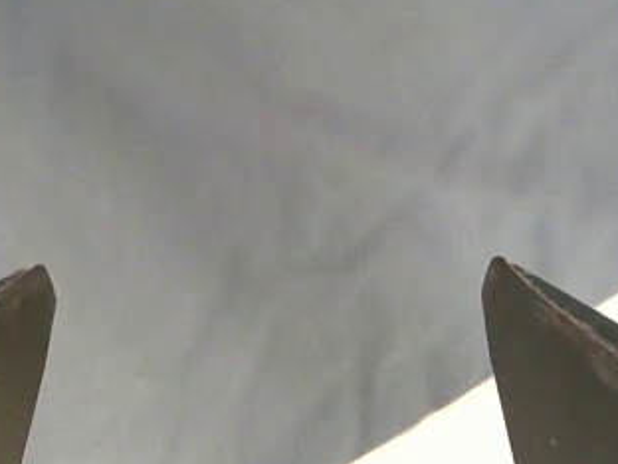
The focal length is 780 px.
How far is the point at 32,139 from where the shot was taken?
287mm

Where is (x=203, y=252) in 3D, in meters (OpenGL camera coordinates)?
(-0.042, -0.008, -0.309)

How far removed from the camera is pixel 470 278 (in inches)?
13.01

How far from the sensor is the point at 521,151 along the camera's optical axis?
31.9cm

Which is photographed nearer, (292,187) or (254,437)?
(292,187)

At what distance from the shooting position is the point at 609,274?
0.341 meters

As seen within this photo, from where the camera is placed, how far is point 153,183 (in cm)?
29.9

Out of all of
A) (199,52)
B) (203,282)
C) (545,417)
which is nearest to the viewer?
(545,417)

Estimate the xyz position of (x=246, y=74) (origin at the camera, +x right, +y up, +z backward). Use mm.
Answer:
(-24, 60, -293)

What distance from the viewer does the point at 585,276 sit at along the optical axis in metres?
0.339

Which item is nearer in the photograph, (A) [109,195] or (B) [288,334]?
(A) [109,195]

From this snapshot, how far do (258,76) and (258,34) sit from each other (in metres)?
0.016

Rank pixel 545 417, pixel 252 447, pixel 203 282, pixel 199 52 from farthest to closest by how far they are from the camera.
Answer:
pixel 252 447 > pixel 203 282 > pixel 199 52 > pixel 545 417

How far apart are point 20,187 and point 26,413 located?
17.6 centimetres

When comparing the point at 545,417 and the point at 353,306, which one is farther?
the point at 353,306

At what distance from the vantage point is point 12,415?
0.125 meters

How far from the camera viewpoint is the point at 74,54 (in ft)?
0.923

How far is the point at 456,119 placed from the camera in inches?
12.25

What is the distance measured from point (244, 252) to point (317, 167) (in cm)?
4.5

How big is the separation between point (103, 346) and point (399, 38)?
16.9 cm

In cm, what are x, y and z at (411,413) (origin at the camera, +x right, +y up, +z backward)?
(4.4, -7.8, -34.3)

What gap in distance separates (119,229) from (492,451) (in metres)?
0.192

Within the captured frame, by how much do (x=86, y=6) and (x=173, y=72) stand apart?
1.56 inches
